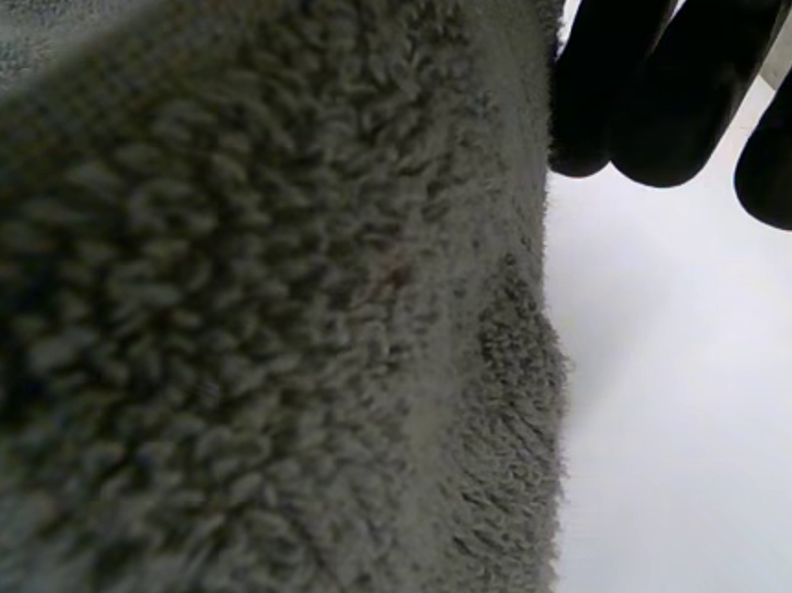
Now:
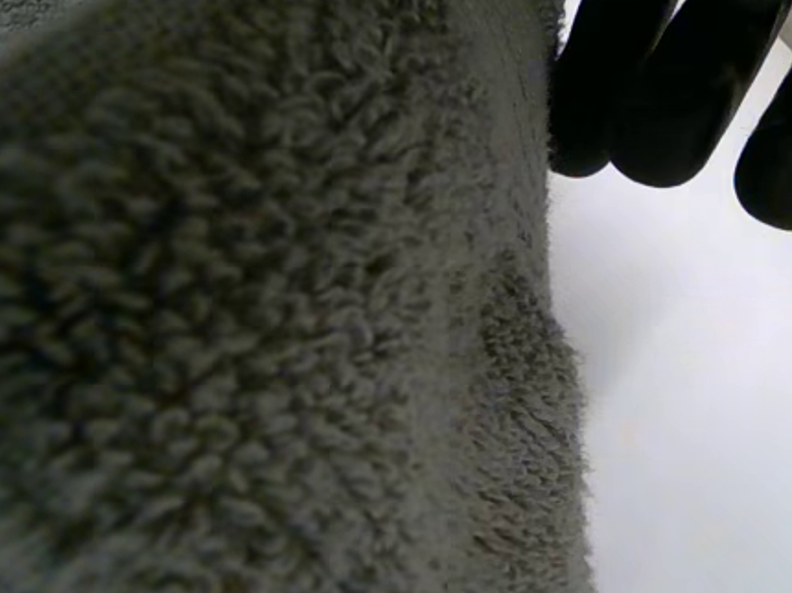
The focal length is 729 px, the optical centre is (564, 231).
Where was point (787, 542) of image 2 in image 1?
[731, 580]
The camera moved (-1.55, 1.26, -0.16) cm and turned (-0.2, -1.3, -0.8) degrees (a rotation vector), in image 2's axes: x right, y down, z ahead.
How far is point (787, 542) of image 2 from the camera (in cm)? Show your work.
Match in image 1: (731, 580)
Lens distortion: small
Without the rotation = (731, 580) rotated by (0.2, 1.3, 0.8) degrees = (743, 581)
Parallax in x = 743 − 787 = -44 px
Pixels from centre = 743 − 564 = 179 px
Depth = (focal length × move right − pixels from centre × move ahead) / parallax = (729 × (-1.55) − 179 × (-0.16)) / (-44) = (-1129.95 − (-28.64)) / (-44) = -1101.31 / (-44) = 25.0 cm
